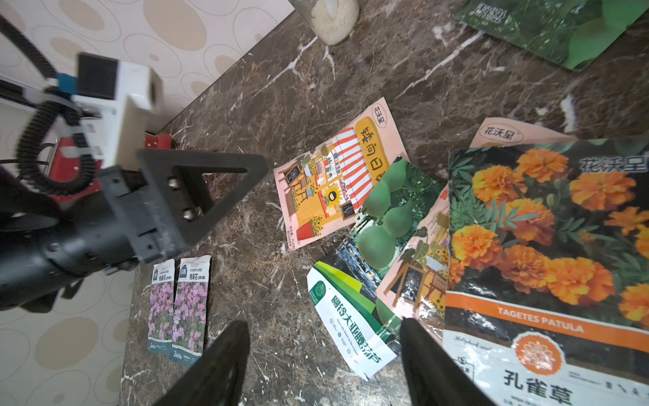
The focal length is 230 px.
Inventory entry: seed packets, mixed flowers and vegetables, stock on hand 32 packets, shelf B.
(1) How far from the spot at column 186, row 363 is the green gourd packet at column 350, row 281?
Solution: ~13.9 inches.
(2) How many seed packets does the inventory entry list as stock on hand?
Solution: 32 packets
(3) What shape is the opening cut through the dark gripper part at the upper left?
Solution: Triangular
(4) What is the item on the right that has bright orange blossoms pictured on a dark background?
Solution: It is a packet labelled Tagetes patula, showing marigold flowers.
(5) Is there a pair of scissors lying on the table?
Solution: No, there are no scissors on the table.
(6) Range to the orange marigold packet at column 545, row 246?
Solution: ~6.1 inches.
